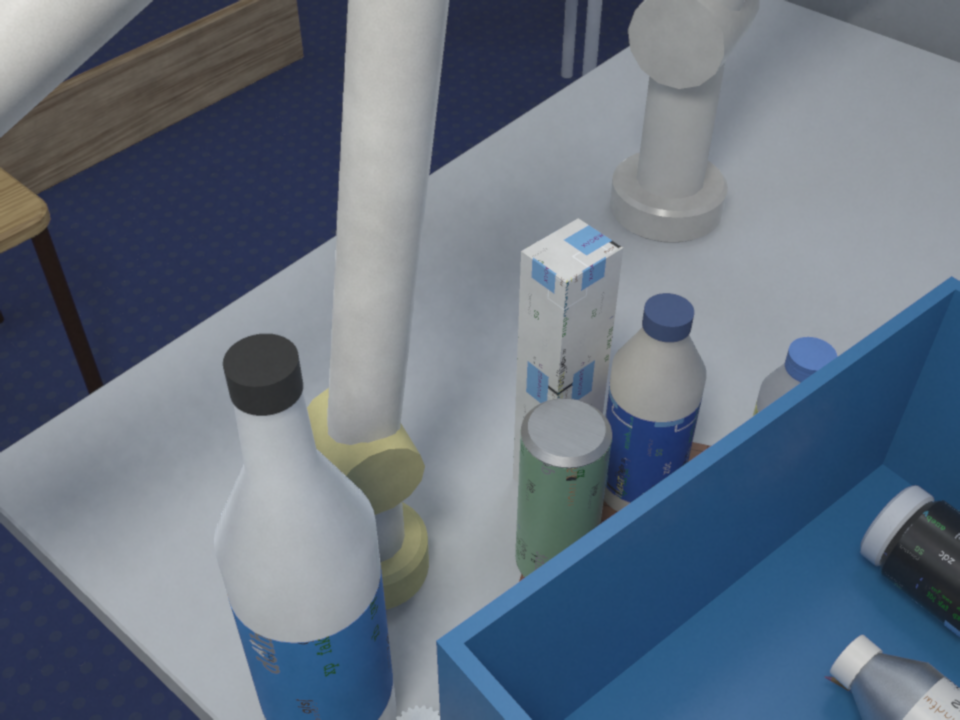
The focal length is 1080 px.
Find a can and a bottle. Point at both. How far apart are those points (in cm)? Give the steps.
Can: at (559, 478), depth ≈ 61.7 cm
Bottle: at (653, 400), depth ≈ 66.2 cm
Difference in the image plane ≈ 7.4 cm
Depth difference = 66.2 - 61.7 = 4.5 cm
Total distance = √(difference in the image plane² + depth difference²) = √(7.4² + 4.5²) = 8.7 cm
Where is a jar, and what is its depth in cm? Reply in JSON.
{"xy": [919, 552], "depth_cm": 65.9}
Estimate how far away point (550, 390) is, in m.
0.67
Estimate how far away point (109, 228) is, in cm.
229.1
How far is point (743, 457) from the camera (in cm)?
58.4
